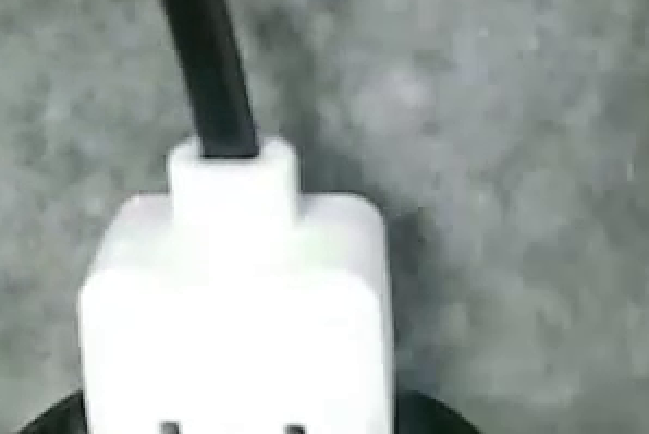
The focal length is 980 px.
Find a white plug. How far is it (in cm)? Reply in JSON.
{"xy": [238, 336], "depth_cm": 9.6}
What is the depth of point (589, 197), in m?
0.11
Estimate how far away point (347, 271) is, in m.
0.09
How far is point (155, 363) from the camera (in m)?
0.10
